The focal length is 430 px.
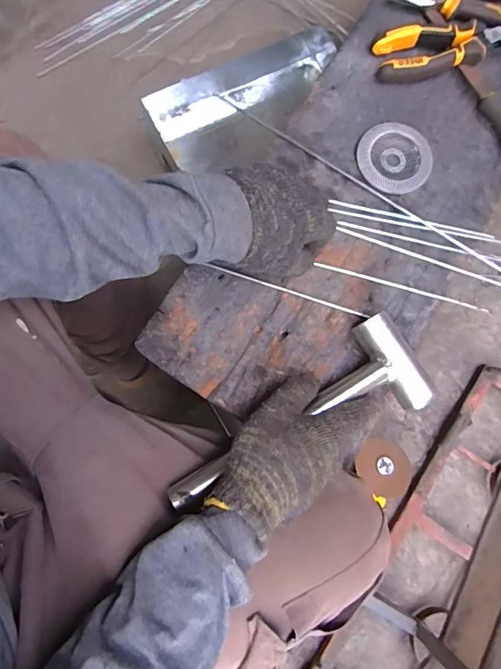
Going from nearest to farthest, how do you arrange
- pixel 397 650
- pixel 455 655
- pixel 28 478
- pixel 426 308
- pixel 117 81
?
pixel 28 478, pixel 426 308, pixel 455 655, pixel 397 650, pixel 117 81

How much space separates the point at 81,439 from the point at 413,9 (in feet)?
1.947

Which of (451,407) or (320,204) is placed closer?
(320,204)

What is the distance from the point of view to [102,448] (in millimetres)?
373

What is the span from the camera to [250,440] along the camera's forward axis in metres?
0.342

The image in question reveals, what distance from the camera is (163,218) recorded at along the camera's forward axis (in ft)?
0.998

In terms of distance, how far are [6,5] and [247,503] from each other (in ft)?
3.621

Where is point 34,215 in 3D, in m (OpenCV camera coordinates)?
(-0.139, -0.077, 0.278)

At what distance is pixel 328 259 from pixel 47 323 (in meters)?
0.284

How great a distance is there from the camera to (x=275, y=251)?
1.194ft

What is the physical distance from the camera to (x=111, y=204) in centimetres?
30.1

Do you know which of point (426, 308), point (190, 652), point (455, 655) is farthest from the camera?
point (455, 655)

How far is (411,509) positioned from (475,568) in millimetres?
128

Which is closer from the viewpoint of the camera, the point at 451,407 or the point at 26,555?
the point at 26,555

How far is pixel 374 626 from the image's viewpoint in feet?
2.491

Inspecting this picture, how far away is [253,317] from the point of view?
0.445 meters

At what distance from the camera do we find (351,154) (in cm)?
48.2

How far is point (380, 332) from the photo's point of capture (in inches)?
16.12

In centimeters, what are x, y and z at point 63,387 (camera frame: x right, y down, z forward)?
(-16.3, 4.6, 37.7)

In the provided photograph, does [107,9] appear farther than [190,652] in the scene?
Yes

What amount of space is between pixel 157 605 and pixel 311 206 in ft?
1.047

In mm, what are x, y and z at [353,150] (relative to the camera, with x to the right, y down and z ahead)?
(115, -205, 482)

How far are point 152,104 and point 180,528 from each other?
28.76 inches
